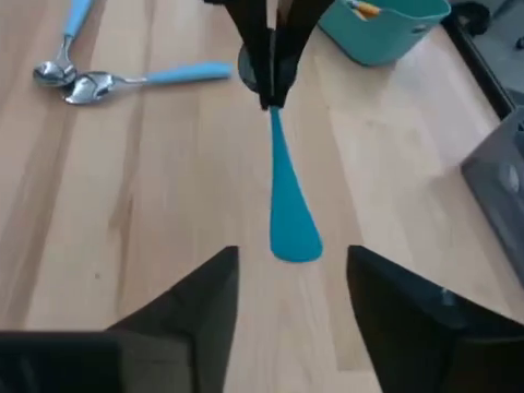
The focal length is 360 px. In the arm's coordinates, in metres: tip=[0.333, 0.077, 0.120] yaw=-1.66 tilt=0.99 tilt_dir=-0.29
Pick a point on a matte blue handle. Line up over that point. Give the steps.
Matte blue handle: at (202, 71)
Spot straight below the gripper: (213, 345)
Error right in the image: about -0.030 m
Error up in the image: about 0.238 m
Image right, in the arm's axes = (cos(yaw), sin(yaw)) = (cos(-1.66), sin(-1.66)) = (-0.089, -0.996)
Image up, in the arm's axes = (-sin(yaw), cos(yaw)) = (0.996, -0.089)
Move = error right * image right + error up * image up = -0.030 * (-0.089, -0.996) + 0.238 * (0.996, -0.089) = (0.240, 0.009) m
Goal = tip + move = (0.333, 0.077) + (0.240, 0.009) = (0.573, 0.086) m
Length of the move = sqrt(0.240^2 + 0.009^2) = 0.240 m
Lined up before moving (within 0.02 m)? 0.240 >= 0.02, so no
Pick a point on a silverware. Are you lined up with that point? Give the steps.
Silverware: at (95, 83)
Spot straight below the gripper: (213, 345)
Error right in the image: about -0.112 m
Error up in the image: about 0.188 m
Image right, in the arm's axes = (cos(yaw), sin(yaw)) = (cos(-1.66), sin(-1.66)) = (-0.089, -0.996)
Image up, in the arm's axes = (-sin(yaw), cos(yaw)) = (0.996, -0.089)
Move = error right * image right + error up * image up = -0.112 * (-0.089, -0.996) + 0.188 * (0.996, -0.089) = (0.197, 0.095) m
Goal = tip + move = (0.333, 0.077) + (0.197, 0.095) = (0.530, 0.172) m
Length of the move = sqrt(0.197^2 + 0.095^2) = 0.219 m
Lined up (within 0.02 m)? 0.219 >= 0.02, so no
